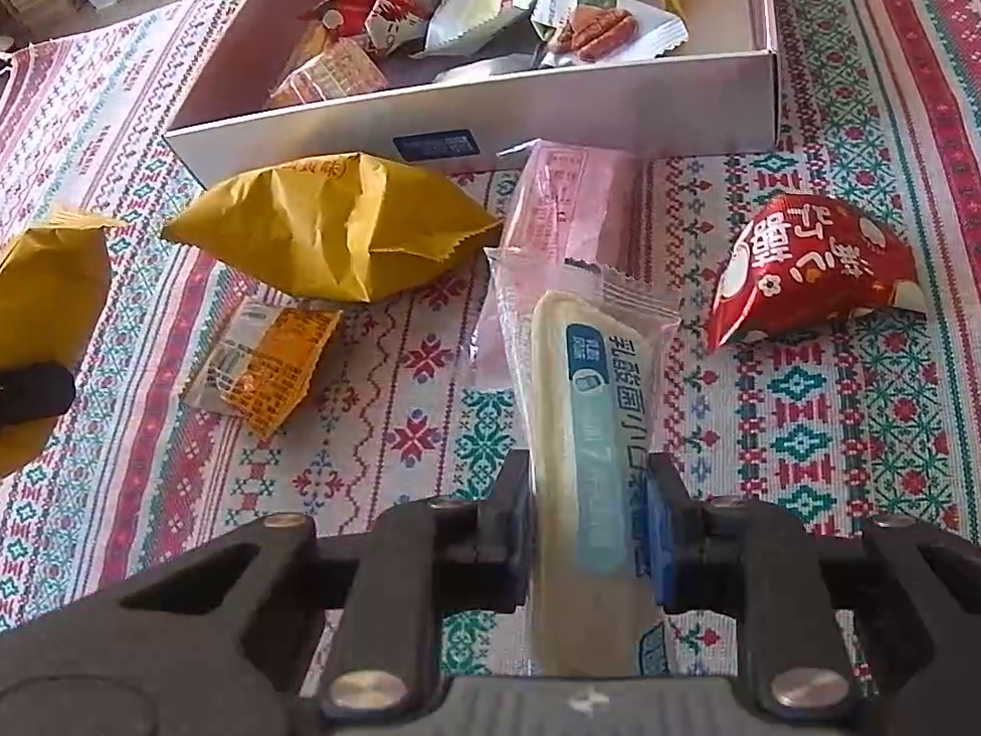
If you rotated the image a half turn, which side of the red packet at pixel [805, 273] would the pink packet at pixel [569, 198] be on, right or left?
right
Suppose the image is mirrored top-to-bottom; is the pink packet at pixel [569, 198] then positioned lower in it than the orange packet at pixel [262, 369]?
yes
Which way in the image should the red packet at pixel [805, 273] be dragged so it ends up nearer the pink packet at pixel [569, 198], left or right?
left
